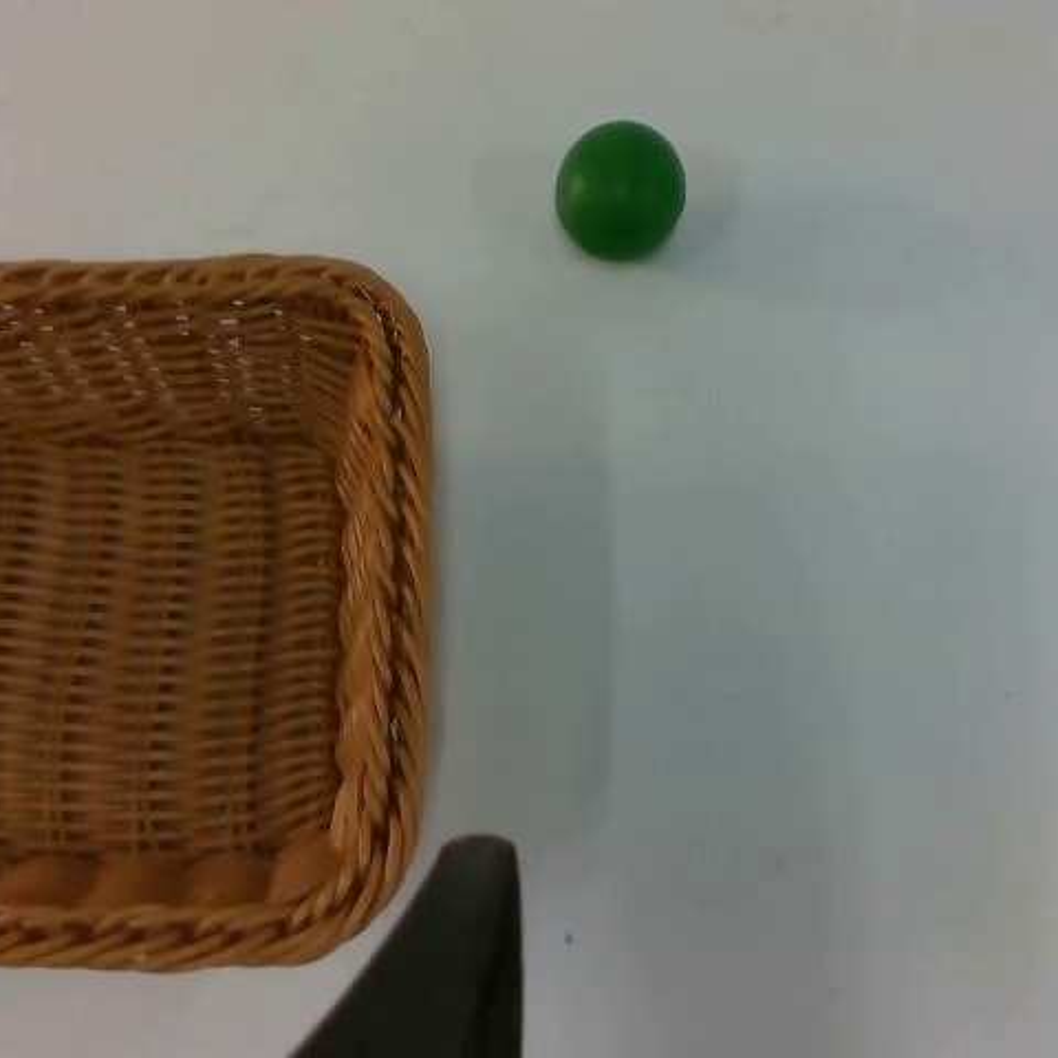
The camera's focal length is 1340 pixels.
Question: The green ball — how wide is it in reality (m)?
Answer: 0.04

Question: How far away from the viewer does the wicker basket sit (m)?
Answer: 0.42

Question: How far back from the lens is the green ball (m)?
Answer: 0.43

